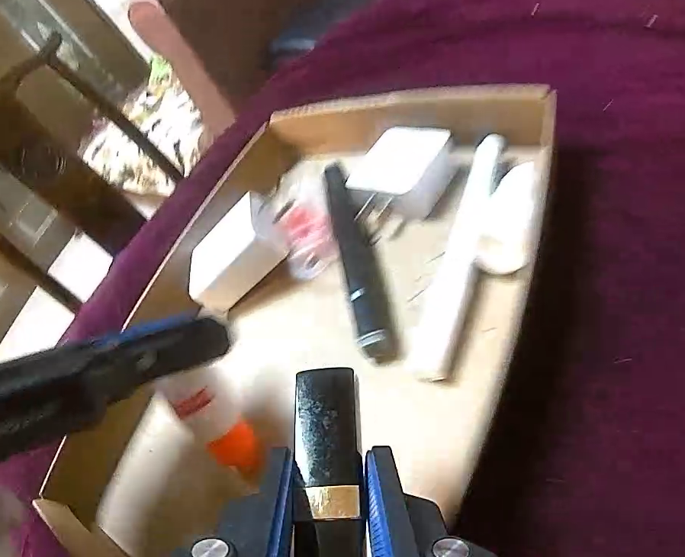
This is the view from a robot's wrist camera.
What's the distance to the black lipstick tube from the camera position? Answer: Approx. 9.8 centimeters
